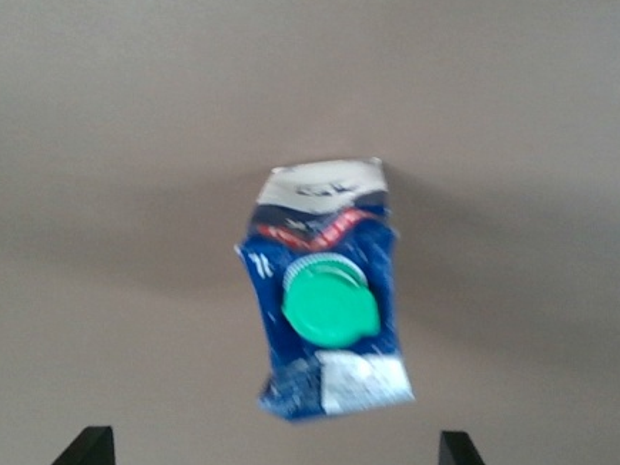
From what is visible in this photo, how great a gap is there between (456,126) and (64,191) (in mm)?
284

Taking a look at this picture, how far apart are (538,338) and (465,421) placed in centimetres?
8.9

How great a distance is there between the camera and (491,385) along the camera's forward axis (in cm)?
42.5

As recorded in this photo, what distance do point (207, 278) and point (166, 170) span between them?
86 mm

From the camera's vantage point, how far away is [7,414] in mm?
463

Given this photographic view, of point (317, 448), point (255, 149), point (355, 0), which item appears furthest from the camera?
point (317, 448)

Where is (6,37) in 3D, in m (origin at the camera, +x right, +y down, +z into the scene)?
(-0.206, -0.132, 0.378)

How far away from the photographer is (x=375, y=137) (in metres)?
0.379

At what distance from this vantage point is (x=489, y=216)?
0.388 metres

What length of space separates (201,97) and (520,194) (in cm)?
23.1

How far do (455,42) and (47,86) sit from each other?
0.914 feet

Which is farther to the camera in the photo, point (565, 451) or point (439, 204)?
point (565, 451)

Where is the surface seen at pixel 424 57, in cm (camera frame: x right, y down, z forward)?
(7.5, -11.5, 36.3)

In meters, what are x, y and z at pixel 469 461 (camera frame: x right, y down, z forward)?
(0.037, 0.053, 0.126)

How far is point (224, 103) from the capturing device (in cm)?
38.0

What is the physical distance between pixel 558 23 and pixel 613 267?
0.574 ft

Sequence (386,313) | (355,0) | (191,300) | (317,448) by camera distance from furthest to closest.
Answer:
(317,448) > (191,300) > (355,0) > (386,313)

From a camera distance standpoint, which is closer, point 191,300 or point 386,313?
point 386,313

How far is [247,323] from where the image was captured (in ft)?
1.392

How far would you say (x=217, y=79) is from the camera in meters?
0.376

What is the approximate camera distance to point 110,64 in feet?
1.240

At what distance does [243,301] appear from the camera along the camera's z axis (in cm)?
41.9
